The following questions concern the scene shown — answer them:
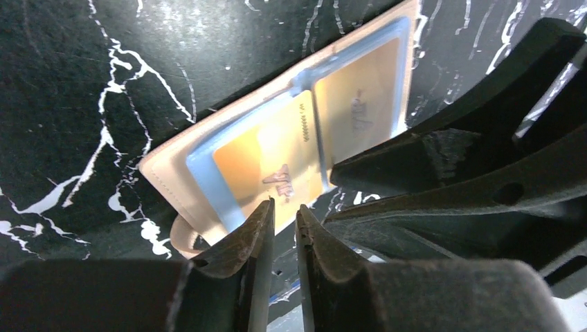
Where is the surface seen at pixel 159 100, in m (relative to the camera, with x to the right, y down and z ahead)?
(-0.048, -0.025, 0.111)

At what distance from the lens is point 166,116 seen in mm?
116

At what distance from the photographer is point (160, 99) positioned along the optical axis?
111mm

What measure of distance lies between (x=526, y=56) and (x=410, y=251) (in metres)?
0.096

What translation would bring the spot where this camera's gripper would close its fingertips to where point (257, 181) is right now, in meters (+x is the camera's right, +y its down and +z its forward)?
(-0.014, -0.011, 0.006)

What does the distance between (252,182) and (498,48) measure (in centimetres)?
24.5

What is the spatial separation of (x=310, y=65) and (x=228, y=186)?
6.9 centimetres

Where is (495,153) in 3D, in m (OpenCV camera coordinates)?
(0.101, -0.007, 0.144)

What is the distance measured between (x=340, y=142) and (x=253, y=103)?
65 millimetres

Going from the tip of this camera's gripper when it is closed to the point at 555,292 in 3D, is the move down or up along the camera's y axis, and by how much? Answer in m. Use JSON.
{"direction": "down", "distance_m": 0.032}

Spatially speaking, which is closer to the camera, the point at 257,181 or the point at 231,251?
the point at 231,251

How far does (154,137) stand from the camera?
11.8 cm

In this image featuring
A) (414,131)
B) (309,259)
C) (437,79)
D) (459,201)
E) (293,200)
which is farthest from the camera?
(437,79)

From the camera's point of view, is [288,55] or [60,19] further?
[288,55]

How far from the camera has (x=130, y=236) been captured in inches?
5.53

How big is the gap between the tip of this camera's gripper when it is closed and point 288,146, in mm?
30

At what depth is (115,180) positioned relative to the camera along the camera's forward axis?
0.119m

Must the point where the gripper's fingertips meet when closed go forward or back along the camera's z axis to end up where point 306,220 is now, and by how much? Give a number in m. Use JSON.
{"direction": "back", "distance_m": 0.038}

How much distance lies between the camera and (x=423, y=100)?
229mm

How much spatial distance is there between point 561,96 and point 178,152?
158mm

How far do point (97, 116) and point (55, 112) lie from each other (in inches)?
0.46

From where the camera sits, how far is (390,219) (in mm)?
130

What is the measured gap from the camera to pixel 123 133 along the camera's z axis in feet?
0.360

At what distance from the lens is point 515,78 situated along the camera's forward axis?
0.400 ft

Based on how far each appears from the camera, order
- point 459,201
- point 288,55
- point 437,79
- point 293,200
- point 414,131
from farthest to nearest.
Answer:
point 437,79, point 293,200, point 414,131, point 288,55, point 459,201

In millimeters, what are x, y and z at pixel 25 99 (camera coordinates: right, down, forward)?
(-78, -20, 87)

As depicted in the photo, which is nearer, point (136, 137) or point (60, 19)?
point (60, 19)
